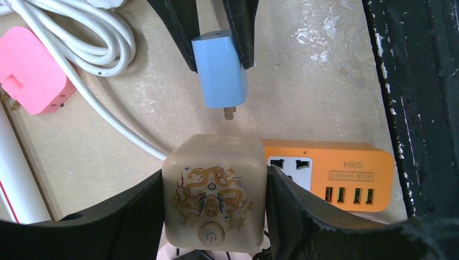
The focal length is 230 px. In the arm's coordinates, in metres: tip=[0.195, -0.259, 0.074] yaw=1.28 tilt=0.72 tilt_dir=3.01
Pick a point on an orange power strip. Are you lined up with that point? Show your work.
Orange power strip: pixel (343, 170)
Spot straight below the gripper: (220, 170)
Error right in the image ≈ 0.088 m
Error up in the image ≈ -0.008 m
Image right, in the arm's axes = (cos(yaw), sin(yaw)) = (cos(1.28), sin(1.28)) = (0.287, 0.958)
Image up, in the arm's axes = (-sin(yaw), cos(yaw)) = (-0.958, 0.287)
Move = error right * image right + error up * image up = 0.088 * (0.287, 0.958) + (-0.008) * (-0.958, 0.287) = (0.033, 0.082) m
New position = tip + move = (0.195, -0.259) + (0.033, 0.082) = (0.228, -0.177) m
Length of the move = sqrt(0.033^2 + 0.082^2) = 0.088 m
Lined up (within 0.02 m)? 0.088 >= 0.02, so no
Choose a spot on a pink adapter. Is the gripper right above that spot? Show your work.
Pink adapter: pixel (35, 82)
Spot straight below the gripper: (220, 170)
Error right in the image ≈ -0.168 m
Error up in the image ≈ 0.057 m
Image right, in the arm's axes = (cos(yaw), sin(yaw)) = (cos(1.28), sin(1.28)) = (0.287, 0.958)
Image up, in the arm's axes = (-sin(yaw), cos(yaw)) = (-0.958, 0.287)
Move = error right * image right + error up * image up = -0.168 * (0.287, 0.958) + 0.057 * (-0.958, 0.287) = (-0.103, -0.145) m
New position = tip + move = (0.195, -0.259) + (-0.103, -0.145) = (0.092, -0.404) m
Length of the move = sqrt((-0.103)^2 + (-0.145)^2) = 0.178 m
Lined up (within 0.02 m)? 0.178 >= 0.02, so no
